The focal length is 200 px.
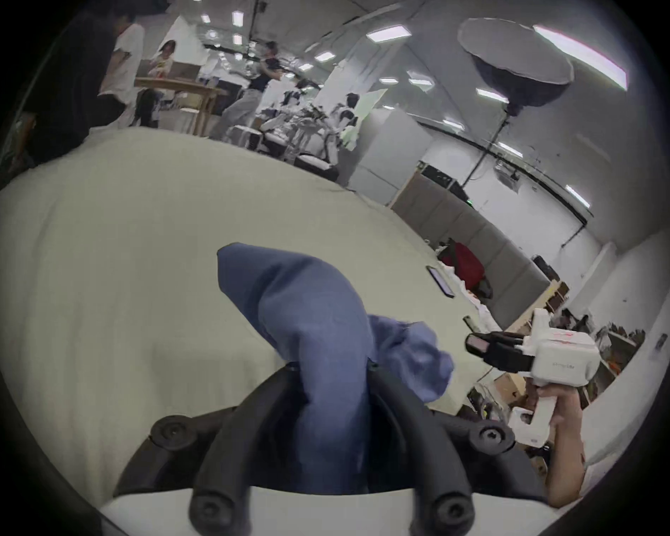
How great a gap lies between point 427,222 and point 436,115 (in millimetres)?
8003

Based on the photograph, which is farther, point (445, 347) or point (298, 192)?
point (298, 192)

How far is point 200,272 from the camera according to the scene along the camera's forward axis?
0.222m

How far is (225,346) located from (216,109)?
7.882 meters

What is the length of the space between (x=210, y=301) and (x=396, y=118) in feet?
11.537

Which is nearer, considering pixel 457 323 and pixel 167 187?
pixel 167 187

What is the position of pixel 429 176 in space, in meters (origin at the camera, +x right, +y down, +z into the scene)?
(2.147, -2.078, 3.945)

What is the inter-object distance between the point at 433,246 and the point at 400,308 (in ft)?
2.800

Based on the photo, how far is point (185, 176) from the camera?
36.3cm

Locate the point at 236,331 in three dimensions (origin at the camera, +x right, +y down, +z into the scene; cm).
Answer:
(-10.8, 6.9, 19.6)

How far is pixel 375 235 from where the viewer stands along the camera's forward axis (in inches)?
27.70

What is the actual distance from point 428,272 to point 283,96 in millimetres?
3646

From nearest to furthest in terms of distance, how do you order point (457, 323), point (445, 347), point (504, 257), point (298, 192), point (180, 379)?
point (180, 379), point (445, 347), point (457, 323), point (298, 192), point (504, 257)

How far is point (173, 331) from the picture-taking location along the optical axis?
152mm

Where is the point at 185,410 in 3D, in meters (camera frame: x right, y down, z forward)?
(-0.125, 0.119, 0.108)

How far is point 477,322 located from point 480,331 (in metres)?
0.072

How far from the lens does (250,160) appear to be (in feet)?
2.231

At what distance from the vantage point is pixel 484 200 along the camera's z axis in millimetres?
5159

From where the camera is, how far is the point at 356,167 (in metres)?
3.007

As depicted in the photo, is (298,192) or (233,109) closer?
(298,192)

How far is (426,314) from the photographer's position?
1.501 feet

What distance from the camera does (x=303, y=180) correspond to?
2.660 feet

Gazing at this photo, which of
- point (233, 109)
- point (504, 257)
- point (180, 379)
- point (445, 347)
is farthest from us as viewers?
point (233, 109)
